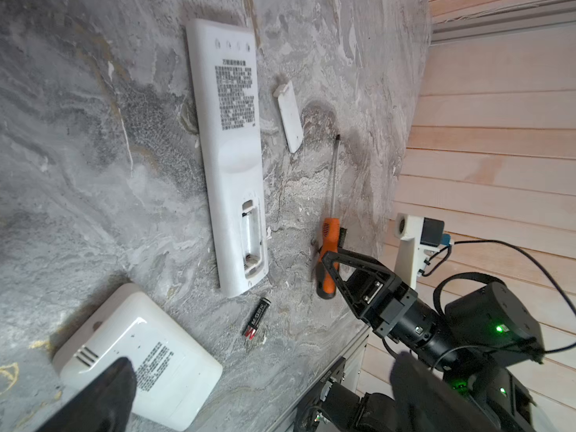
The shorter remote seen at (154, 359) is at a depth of one hundred fifty-eight millimetres.
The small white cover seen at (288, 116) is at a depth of two hundred thirty-nine millimetres.
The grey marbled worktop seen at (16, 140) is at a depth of ninety-nine millimetres.
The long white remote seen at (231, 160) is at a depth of one hundred seventy-eight millimetres.
